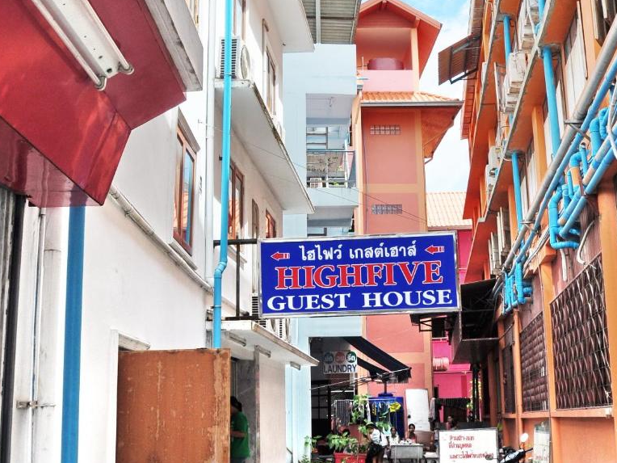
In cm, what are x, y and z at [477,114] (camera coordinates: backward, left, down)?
(-2101, -428, -297)

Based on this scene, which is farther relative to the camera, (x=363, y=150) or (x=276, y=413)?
(x=363, y=150)

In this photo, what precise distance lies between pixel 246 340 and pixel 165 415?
6187 millimetres

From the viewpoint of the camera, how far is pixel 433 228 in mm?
44130

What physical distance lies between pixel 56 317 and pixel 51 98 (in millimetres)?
1542

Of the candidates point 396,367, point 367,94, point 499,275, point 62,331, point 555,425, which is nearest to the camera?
point 62,331

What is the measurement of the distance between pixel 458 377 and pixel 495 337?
21.4 metres

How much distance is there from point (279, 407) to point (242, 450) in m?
4.44

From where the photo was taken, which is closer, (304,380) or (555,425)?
(555,425)

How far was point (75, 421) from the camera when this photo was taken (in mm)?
5348

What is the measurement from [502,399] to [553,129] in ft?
39.9

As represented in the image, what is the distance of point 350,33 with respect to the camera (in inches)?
844

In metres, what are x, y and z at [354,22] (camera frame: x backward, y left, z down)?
(-20.63, -1.13, -5.17)

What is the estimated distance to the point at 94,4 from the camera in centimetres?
418

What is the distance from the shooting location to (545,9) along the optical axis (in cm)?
1113

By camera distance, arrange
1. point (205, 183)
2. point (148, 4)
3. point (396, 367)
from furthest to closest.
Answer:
point (396, 367) > point (205, 183) > point (148, 4)

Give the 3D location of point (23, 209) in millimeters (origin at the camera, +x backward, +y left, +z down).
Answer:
(-4916, 1643, -126)

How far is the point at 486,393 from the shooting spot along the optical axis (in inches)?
1091

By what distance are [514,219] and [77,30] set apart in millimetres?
15184

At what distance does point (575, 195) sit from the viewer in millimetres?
9797

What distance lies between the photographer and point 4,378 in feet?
15.5

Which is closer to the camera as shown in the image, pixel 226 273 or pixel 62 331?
pixel 62 331

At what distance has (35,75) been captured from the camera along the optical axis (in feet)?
13.3
